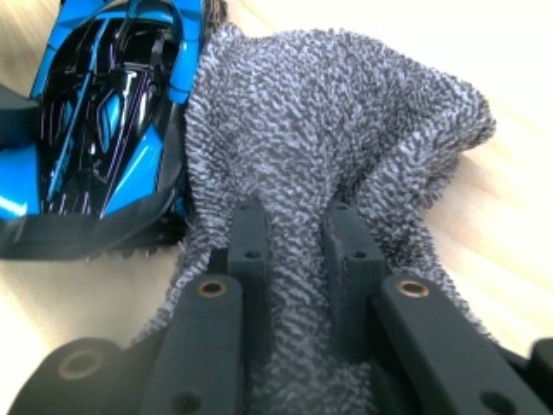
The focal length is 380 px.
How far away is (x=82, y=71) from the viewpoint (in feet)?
0.387

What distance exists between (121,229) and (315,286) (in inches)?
1.99

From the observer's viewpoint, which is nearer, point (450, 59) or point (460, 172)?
point (460, 172)

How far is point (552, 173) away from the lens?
0.438 feet

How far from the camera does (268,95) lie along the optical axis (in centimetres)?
9.1

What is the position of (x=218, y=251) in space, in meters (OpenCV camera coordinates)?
(-0.012, 0.009, 0.080)

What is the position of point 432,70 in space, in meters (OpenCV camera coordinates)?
(0.041, -0.036, 0.100)

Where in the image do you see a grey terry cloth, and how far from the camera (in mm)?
[325, 111], 90 mm

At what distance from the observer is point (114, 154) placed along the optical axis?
108 millimetres

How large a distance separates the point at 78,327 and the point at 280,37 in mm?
105

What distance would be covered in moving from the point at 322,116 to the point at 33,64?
15.6 centimetres

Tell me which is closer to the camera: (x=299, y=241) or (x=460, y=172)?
(x=299, y=241)

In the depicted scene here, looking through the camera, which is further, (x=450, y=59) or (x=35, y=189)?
(x=450, y=59)

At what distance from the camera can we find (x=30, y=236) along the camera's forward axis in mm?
94

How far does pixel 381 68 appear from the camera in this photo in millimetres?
97

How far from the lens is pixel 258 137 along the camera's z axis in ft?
0.291

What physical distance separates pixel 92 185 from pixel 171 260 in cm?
3.5

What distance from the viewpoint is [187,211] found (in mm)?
97
